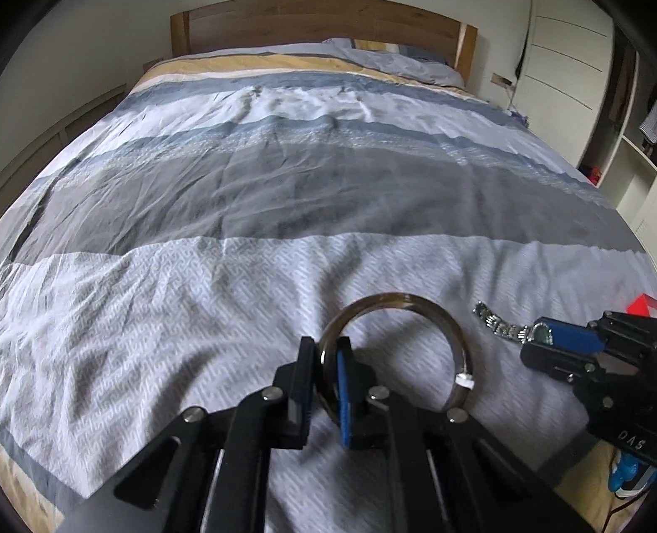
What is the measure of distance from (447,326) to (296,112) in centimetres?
38.6

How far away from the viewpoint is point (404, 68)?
94.9cm

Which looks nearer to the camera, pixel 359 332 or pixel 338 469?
pixel 338 469

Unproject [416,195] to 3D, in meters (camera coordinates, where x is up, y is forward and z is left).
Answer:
(0.065, 0.218, -0.080)

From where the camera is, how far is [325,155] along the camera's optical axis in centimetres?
25.2

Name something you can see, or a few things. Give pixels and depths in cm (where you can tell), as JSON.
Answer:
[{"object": "duvet", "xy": [204, 288], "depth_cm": 13.8}, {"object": "bangle", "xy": [396, 355]}]

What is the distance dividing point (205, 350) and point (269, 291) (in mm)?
48

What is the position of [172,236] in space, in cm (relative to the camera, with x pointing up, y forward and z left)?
(2.3, 16.4, 11.5)

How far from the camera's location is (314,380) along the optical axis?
98 mm

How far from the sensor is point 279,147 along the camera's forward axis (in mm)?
260

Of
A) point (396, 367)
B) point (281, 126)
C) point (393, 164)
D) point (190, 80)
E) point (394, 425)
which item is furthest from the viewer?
point (190, 80)

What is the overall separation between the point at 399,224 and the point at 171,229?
0.174 m

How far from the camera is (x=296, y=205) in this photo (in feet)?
0.628

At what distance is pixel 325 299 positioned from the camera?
0.140 metres

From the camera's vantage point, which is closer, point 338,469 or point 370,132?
point 338,469

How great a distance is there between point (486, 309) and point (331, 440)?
0.402 feet

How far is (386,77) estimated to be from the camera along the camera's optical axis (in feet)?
2.827

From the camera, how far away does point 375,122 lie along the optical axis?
0.356m
